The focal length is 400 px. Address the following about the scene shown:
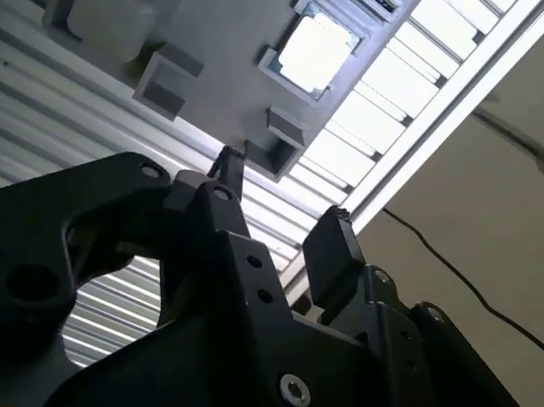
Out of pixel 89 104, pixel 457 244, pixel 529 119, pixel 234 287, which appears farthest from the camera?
pixel 457 244

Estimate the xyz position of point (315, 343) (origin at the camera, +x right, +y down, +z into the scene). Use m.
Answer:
(0.008, 0.027, 0.076)

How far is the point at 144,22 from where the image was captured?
0.169 m

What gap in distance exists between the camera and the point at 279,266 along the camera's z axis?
42.1 centimetres

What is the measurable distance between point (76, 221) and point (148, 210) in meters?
0.023

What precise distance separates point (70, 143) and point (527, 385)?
2.219m

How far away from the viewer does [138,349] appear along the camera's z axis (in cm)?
6.6

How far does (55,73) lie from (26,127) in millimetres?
58

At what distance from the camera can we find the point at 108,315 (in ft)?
1.490

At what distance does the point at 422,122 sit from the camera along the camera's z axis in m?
0.344

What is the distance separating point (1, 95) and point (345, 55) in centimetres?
27.7

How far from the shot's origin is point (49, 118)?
33.4 cm

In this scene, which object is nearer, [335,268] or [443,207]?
[335,268]

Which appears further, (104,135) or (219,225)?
(104,135)

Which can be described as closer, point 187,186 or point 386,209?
point 187,186

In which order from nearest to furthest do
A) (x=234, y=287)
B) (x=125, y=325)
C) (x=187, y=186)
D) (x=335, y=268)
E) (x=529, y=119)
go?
(x=234, y=287) < (x=187, y=186) < (x=335, y=268) < (x=125, y=325) < (x=529, y=119)

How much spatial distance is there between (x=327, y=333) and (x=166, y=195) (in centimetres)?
5.4

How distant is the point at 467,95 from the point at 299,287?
24.4cm

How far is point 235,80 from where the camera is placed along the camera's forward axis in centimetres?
31.5

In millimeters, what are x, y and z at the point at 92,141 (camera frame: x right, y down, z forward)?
(-156, -54, 346)

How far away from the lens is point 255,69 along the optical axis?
311mm

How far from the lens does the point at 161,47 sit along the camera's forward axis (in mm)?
282

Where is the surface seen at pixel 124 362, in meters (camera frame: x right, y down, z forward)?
(-0.023, 0.025, 0.062)
